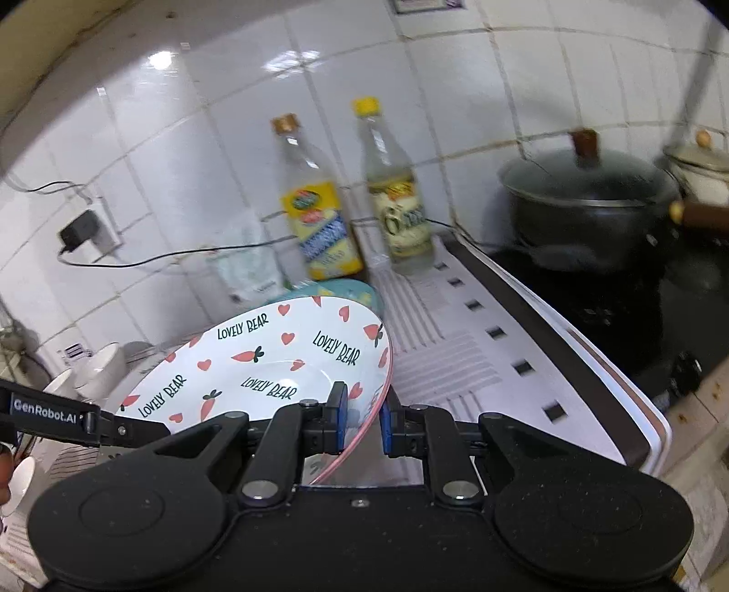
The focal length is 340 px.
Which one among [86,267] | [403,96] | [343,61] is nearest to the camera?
[343,61]

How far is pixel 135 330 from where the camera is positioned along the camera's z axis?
539 mm

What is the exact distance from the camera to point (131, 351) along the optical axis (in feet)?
1.827

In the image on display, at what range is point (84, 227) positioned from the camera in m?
0.388

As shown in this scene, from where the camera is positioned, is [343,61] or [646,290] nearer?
[646,290]

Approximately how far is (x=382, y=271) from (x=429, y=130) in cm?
23.1

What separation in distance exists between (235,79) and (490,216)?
18.01 inches

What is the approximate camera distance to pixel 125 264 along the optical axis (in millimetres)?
477

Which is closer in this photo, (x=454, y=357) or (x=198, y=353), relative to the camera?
(x=198, y=353)

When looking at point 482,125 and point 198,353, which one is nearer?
point 198,353

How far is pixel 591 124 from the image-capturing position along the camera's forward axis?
461 mm

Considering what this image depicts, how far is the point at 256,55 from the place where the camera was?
0.364 m

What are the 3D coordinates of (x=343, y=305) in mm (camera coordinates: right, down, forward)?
(-10, -3, 213)

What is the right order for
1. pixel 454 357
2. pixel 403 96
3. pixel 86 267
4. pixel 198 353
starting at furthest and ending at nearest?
pixel 86 267, pixel 403 96, pixel 454 357, pixel 198 353

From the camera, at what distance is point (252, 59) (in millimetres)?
366

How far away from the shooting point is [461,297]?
38.1 cm

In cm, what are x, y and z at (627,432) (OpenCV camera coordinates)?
(18.4, 8.4, 16.8)

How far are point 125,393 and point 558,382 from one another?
0.528 meters

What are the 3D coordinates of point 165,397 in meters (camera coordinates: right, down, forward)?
(-0.135, 0.061, 0.203)

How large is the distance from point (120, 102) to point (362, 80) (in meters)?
0.377

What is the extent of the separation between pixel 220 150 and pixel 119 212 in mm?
203

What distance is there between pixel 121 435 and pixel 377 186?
0.381 m

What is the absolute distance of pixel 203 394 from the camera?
21.4 cm
